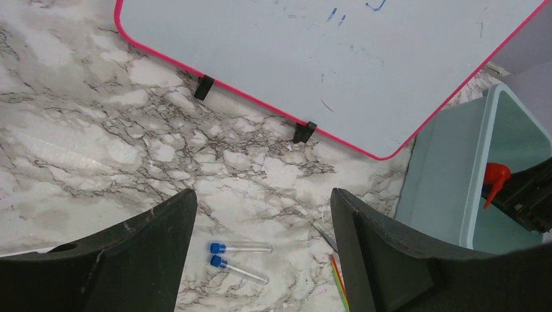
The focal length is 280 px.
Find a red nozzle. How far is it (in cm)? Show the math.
Location: (497, 171)
Edges: (492, 200), (500, 163)
Size in pixels = sqrt((500 - 492)^2 + (200 - 163)^2) = 38 px
Real size ≈ 5.7 cm
Distance from the camera = focal length * real size / size in pixels = 280 * 5.7 / 38 = 42.0 cm
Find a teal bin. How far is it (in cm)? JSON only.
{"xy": [485, 131], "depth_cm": 40.9}
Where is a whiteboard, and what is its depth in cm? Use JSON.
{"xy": [355, 65], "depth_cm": 35.1}
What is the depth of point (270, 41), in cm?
32.2
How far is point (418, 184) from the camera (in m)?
0.487
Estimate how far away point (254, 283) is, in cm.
37.3
